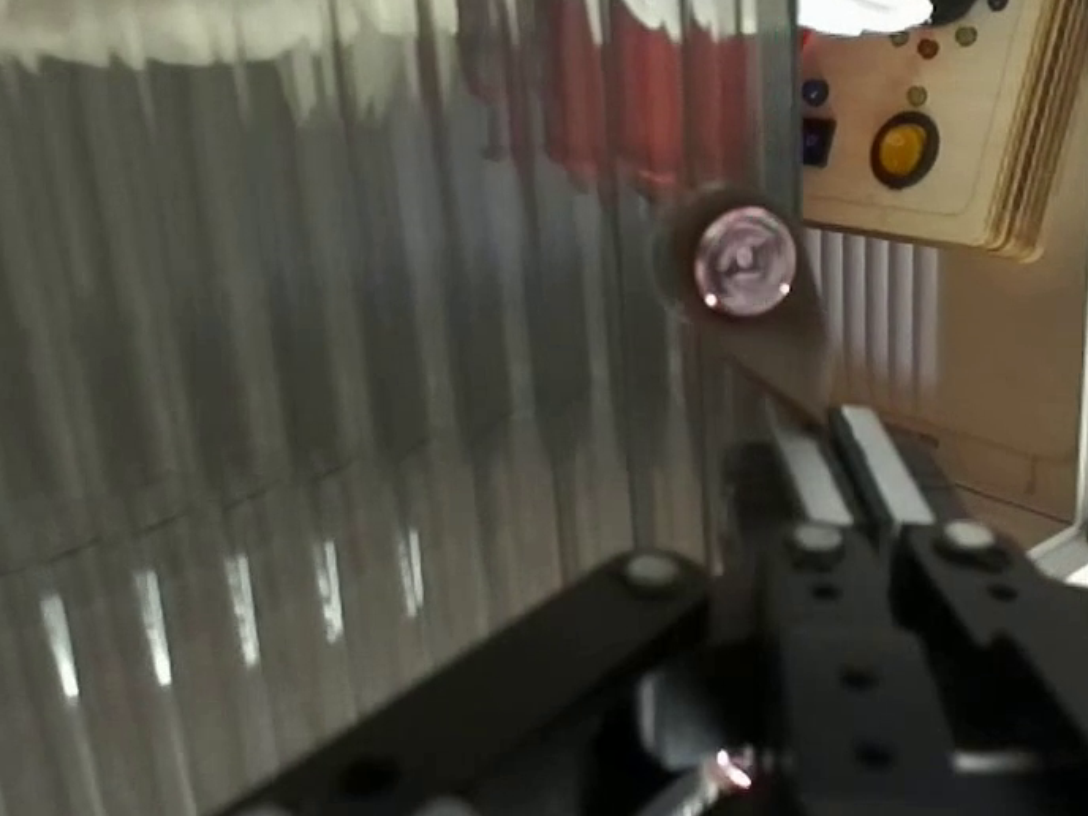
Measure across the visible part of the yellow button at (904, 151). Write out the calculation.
True span ≈ 2.3 cm
Edge pixels: (904, 111), (904, 188)
Span in the image = 188 - 111 = 77 px
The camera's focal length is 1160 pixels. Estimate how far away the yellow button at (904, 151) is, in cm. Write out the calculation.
Depth = focal length × true span / span in the image = 1160 × 2.3 / 77 = 34.6 cm
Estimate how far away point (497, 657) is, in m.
0.107
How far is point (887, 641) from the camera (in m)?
0.103
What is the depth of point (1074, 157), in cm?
33.5
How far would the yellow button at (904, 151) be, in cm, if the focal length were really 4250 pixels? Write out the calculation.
Depth = focal length × true span / span in the image = 4250 × 2.3 / 77 = 126.9 cm
